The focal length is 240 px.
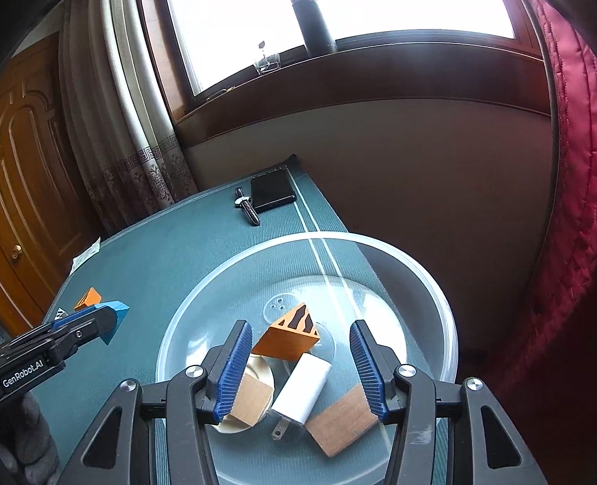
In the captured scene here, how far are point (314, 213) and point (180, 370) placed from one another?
262 mm

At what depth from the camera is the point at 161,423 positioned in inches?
5.23

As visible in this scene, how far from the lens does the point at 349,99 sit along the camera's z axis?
41.1 cm

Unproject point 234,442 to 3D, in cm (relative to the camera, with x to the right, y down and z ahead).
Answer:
(-4.6, 13.8, 11.9)

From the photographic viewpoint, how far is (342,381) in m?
0.14

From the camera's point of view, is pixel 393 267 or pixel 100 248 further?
pixel 100 248

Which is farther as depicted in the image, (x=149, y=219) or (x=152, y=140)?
(x=152, y=140)

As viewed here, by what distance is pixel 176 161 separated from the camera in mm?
738

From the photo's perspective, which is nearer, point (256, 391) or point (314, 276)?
point (256, 391)

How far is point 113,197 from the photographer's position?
804 millimetres

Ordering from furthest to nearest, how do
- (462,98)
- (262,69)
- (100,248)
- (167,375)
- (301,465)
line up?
(100,248) > (262,69) > (462,98) > (167,375) > (301,465)

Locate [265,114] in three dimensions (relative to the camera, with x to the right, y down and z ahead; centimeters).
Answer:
(-8.2, -31.7, 52.3)

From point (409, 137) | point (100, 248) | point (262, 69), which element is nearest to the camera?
point (409, 137)

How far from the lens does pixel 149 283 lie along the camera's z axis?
1.022 feet

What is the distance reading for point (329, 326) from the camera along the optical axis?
0.18 meters

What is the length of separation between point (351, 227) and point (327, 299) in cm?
40.7

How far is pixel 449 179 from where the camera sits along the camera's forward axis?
15.40 inches

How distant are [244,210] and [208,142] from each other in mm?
443

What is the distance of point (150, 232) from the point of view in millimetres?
482

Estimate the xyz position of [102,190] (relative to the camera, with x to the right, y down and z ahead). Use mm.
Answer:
(-864, -252, 777)

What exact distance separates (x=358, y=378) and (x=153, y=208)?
91.7 cm

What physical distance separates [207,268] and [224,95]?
0.50m

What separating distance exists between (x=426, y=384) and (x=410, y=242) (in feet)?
1.69
